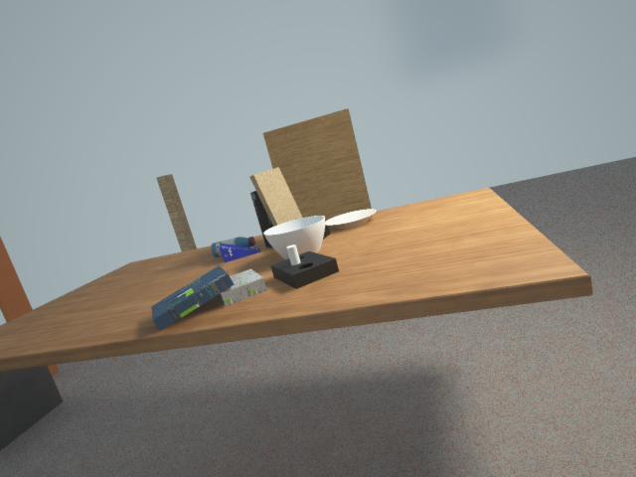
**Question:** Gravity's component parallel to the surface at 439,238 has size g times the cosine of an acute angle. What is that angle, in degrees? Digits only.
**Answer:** 90

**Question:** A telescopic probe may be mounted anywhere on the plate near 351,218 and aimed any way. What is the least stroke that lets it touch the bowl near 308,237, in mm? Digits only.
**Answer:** 110

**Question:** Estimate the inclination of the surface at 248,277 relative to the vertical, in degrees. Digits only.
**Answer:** 89

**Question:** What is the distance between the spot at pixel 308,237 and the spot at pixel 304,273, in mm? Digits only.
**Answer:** 198

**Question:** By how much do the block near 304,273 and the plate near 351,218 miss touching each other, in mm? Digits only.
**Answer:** 269

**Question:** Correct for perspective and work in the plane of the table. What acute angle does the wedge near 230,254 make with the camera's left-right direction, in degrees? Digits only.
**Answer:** 12

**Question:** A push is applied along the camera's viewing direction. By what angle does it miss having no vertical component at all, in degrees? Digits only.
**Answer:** 12

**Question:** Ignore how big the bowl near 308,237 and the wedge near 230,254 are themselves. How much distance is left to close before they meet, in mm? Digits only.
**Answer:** 132

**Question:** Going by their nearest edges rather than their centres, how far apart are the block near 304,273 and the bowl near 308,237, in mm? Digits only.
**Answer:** 49

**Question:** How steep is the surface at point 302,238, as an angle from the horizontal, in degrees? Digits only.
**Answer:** 70

